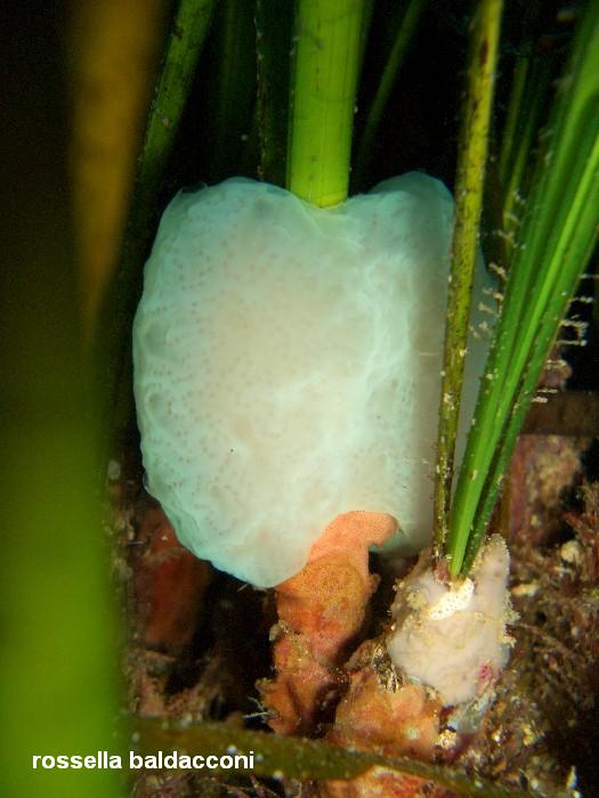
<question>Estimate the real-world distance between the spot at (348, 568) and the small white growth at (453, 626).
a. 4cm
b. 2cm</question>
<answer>b</answer>
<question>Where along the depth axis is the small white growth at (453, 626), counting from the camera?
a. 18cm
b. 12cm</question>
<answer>b</answer>
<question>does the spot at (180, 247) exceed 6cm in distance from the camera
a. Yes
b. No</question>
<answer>a</answer>
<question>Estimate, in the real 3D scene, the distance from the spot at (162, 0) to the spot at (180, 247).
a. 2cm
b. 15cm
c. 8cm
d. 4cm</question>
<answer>d</answer>
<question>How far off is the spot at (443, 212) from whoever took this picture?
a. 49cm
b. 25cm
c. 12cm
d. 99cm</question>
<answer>c</answer>
